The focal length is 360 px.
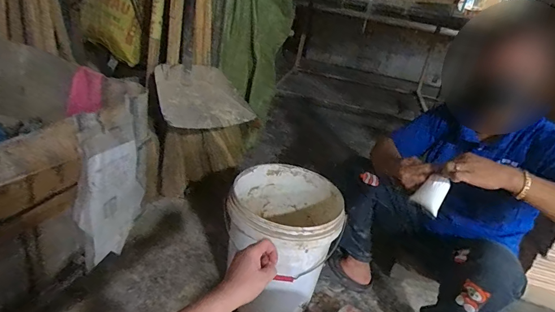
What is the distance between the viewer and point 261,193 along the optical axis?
1.110 m

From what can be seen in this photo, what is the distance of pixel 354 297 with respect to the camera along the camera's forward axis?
114.1 cm

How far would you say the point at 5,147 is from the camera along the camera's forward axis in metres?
0.613

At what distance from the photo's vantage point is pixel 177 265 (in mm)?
1125

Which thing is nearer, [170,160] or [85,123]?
[85,123]

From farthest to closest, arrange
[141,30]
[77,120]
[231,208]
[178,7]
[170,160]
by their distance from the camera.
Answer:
[141,30] > [170,160] > [178,7] > [231,208] > [77,120]

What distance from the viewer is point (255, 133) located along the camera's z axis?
1761 millimetres

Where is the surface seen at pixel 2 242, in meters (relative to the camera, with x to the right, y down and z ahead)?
(-0.513, 0.162, 0.670)

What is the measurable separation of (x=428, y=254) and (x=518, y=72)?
556mm

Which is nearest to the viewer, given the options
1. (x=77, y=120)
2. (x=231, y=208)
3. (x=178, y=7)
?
(x=77, y=120)

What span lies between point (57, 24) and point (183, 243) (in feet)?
3.470

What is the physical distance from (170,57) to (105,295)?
2.414ft

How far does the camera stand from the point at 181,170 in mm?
1283

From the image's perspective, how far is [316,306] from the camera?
3.606 ft

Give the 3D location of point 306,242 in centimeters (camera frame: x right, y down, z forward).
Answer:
(6.9, 20.5, 85.5)

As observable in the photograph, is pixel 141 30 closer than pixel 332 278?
No

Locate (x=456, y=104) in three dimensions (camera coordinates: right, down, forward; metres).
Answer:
(0.471, -0.136, 0.941)

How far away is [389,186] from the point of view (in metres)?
1.123

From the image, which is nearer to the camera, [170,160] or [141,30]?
[170,160]

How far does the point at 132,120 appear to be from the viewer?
1.006 meters

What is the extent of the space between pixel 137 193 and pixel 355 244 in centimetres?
68.0

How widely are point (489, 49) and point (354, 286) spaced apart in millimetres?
784

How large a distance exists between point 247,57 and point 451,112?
1.031m
